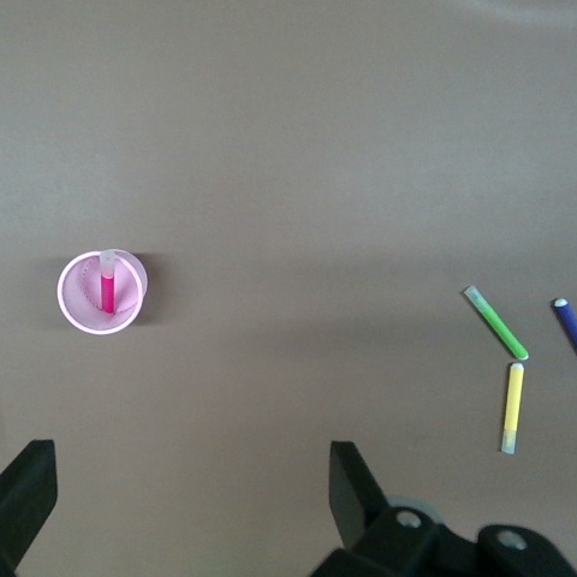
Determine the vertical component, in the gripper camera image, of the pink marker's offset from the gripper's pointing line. up 35 mm
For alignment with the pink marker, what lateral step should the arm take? left 118 mm
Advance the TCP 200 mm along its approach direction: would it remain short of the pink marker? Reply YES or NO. YES
